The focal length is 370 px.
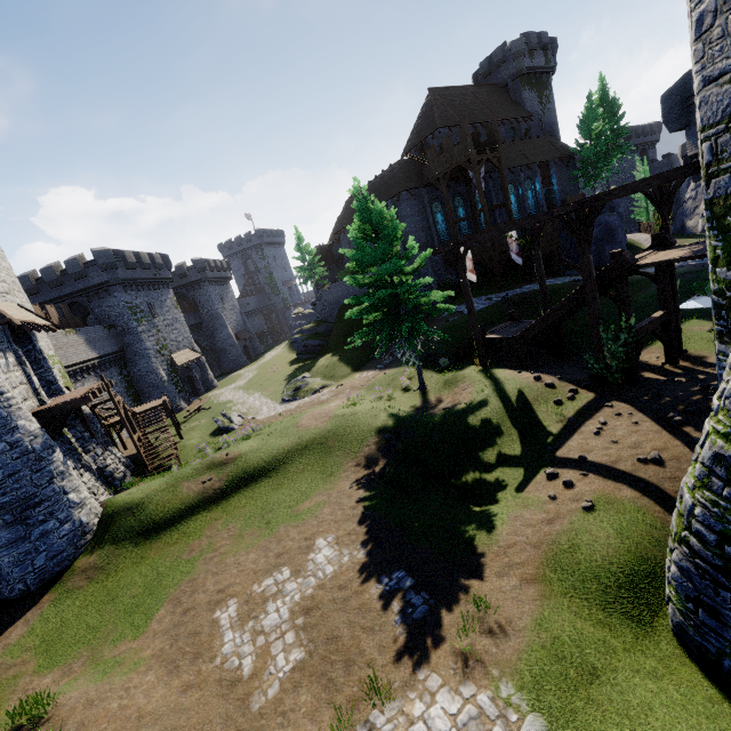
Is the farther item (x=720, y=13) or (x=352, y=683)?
(x=720, y=13)

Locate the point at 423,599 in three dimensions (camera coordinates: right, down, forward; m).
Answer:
(1.26, 5.12, 8.01)

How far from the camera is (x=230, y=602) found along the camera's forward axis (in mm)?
9969

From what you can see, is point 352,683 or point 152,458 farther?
point 152,458

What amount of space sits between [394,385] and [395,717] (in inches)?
689

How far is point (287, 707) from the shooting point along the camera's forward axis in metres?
6.85

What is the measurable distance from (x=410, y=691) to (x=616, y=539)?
5093mm

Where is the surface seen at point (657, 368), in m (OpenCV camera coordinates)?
(12.64, 0.12, 15.83)

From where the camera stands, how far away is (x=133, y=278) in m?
37.1

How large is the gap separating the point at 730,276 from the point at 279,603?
1394 centimetres

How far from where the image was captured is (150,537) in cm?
1463

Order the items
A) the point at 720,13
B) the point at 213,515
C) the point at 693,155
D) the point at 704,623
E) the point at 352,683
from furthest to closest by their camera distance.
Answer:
1. the point at 693,155
2. the point at 213,515
3. the point at 720,13
4. the point at 352,683
5. the point at 704,623

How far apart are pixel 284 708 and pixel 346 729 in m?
1.70

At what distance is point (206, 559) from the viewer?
12.7m

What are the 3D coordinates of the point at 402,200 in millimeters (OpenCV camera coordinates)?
(3526, -15678, 34719)

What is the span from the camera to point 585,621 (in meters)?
6.59

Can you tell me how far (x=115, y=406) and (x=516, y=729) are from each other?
23.0 meters

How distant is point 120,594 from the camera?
12.3 m

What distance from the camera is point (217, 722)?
6.95m

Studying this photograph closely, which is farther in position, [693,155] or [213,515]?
[693,155]

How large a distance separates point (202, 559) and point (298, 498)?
12.6ft

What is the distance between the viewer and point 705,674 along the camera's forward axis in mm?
5426

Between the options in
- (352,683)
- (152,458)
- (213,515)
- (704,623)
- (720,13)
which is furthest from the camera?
(152,458)
